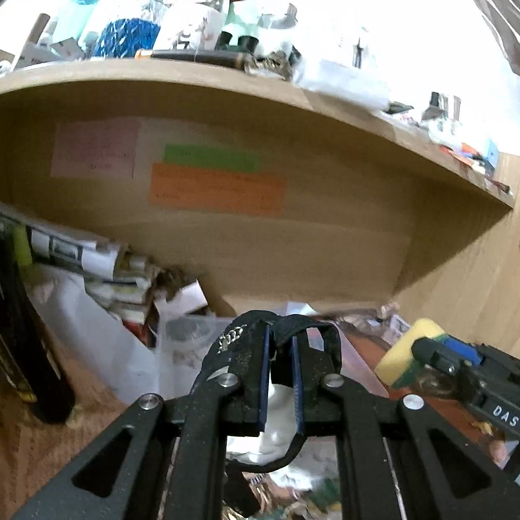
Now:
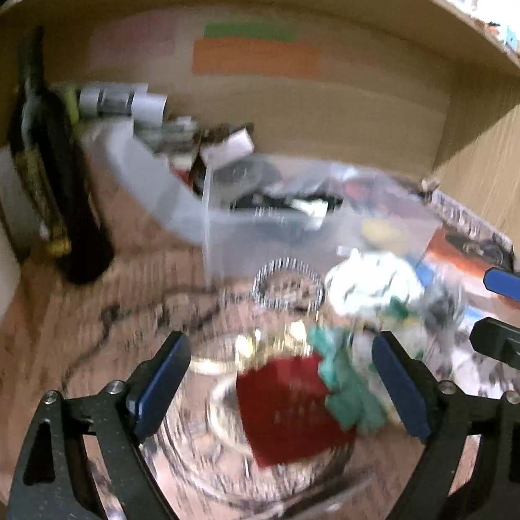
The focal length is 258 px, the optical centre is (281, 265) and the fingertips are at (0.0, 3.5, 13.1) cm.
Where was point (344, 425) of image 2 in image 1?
out of view
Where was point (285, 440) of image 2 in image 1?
out of view
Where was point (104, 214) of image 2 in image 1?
[63, 367]
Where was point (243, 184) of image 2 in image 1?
[195, 339]
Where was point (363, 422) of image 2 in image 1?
out of view
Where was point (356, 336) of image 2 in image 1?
out of view
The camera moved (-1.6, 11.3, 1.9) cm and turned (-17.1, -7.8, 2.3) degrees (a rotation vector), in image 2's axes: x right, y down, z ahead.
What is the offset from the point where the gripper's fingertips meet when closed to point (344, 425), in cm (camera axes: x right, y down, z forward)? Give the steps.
Same point in image 1: out of view, so can't triangulate
Depth by eye ~ 13.4 cm
Right of the camera ~ 3.9 cm
Down from the camera ~ 9.9 cm
From the fingertips = (right, down, depth) - fingertips = (3.9, 9.9, 13.4) - (0.0, 3.5, 13.1) = (3.9, 6.4, 0.3) cm
Is that point where the fingertips would close? no
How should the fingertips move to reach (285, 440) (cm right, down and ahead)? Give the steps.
Same point in image 1: out of view, so can't triangulate
Depth by eye ~ 12.7 cm
Right of the camera ~ 0.3 cm
Down from the camera ~ 10.3 cm
From the fingertips = (right, down, depth) - fingertips = (0.3, 10.3, 12.7) - (0.0, 3.5, 13.1) = (0.3, 6.8, -0.4) cm
Is that point where the fingertips would close? no
